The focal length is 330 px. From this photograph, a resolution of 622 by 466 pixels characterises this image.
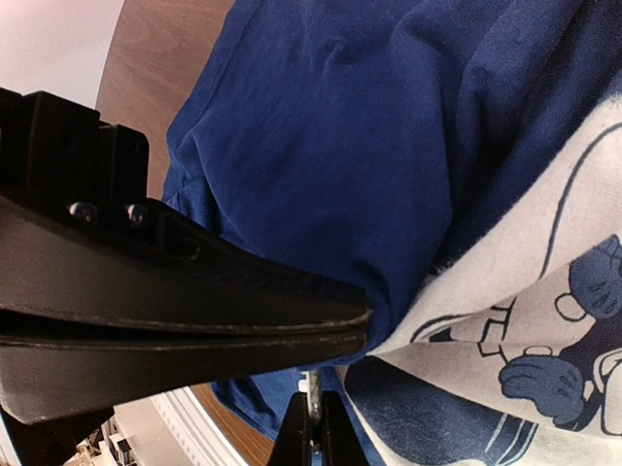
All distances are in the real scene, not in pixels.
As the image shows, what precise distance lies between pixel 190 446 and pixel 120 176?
1.169ft

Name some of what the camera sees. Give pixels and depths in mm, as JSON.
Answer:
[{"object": "brooch", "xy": [313, 386], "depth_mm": 82}, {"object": "blue cloth", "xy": [320, 126], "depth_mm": 144}]

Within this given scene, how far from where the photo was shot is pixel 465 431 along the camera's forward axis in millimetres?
98

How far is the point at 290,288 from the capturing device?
0.06m

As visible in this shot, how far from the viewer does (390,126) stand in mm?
117

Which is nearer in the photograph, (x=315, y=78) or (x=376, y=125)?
(x=376, y=125)

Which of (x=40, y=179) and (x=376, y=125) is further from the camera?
(x=376, y=125)

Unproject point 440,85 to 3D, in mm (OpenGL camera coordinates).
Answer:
(44, 51, -103)

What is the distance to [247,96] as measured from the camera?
0.592 feet

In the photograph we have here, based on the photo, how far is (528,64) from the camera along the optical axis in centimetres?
8.0

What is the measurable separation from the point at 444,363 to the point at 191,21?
291mm

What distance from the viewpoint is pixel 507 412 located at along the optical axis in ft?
0.28

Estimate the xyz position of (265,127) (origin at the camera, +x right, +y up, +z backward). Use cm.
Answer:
(-2.7, 5.5, -16.9)

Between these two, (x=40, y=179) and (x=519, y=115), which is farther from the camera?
(x=519, y=115)

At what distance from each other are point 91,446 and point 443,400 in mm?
3618

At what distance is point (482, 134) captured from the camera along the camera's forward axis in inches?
3.89

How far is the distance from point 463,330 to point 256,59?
0.580 ft

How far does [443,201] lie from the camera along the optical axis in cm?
9.9
